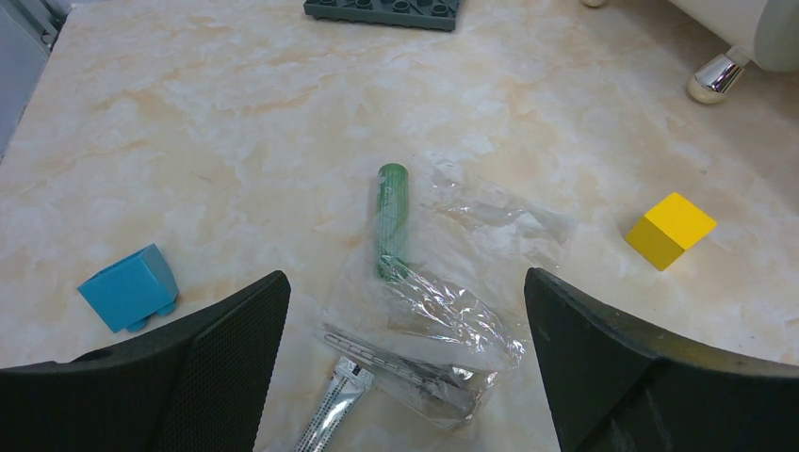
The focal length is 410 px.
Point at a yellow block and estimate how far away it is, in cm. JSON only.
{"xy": [675, 225], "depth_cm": 19.8}
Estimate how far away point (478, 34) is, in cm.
32.2
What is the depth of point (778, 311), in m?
0.198
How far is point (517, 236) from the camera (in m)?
0.226
